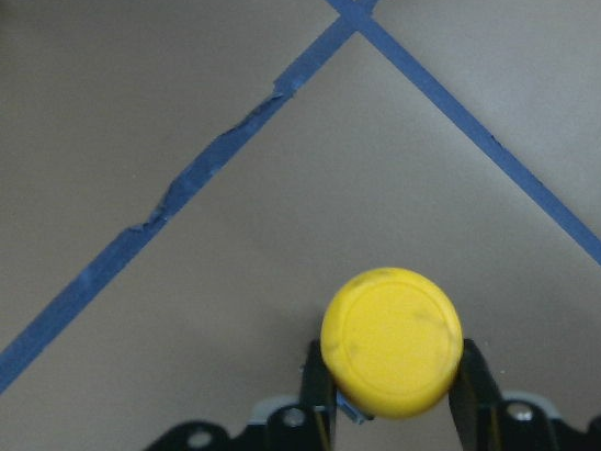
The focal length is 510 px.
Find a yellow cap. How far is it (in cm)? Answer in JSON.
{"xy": [390, 327], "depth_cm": 15.0}
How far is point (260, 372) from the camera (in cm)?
20.0
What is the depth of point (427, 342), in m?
0.15
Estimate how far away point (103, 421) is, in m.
0.18
